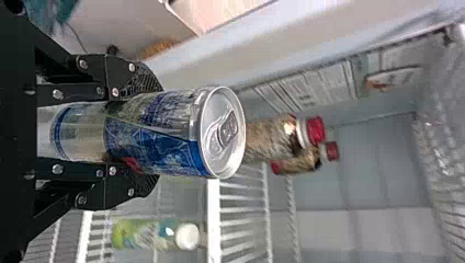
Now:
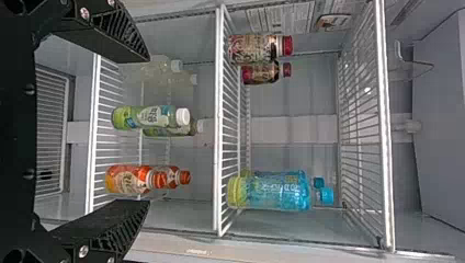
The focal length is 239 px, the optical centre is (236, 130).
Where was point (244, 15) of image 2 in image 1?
[254, 95]
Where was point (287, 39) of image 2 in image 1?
[314, 123]
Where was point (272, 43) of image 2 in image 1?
[291, 132]
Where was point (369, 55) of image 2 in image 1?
out of view
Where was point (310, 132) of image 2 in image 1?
[391, 235]
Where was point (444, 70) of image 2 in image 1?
out of view
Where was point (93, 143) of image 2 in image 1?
out of view
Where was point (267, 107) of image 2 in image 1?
[317, 196]
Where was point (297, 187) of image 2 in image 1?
out of view
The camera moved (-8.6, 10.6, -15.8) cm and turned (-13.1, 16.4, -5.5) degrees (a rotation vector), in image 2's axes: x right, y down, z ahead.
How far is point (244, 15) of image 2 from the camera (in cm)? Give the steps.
Same point in image 1: (254, 95)
Lens distortion: small
Corrected for the turn = (254, 95) rotated by (13.1, -16.4, 5.5) degrees = (190, 33)
Shift in x = 190 − 244 = -54 px
Pixels from centre = 190 − 236 = -46 px
Depth = (focal length × move right − pixels from centre × move ahead) ÷ shift = (239 × (-8.6) − (-46) × (-15.8)) ÷ (-54) = (-2055.4 − 726.8) ÷ (-54) = -2782.2 ÷ (-54) = 51.5 cm
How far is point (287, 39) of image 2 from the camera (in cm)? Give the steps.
Same point in image 1: (314, 123)
Lens distortion: small
Corrected for the turn = (314, 123) rotated by (13.1, -16.4, 5.5) degrees = (247, 73)
Shift in x = 247 − 287 = -40 px
Pixels from centre = 247 − 236 = 11 px
Depth = (focal length × move right − pixels from centre × move ahead) ÷ shift = (239 × (-8.6) − 11 × (-15.8)) ÷ (-40) = (-2055.4 − (-173.8)) ÷ (-40) = -1881.6 ÷ (-40) = 47.0 cm
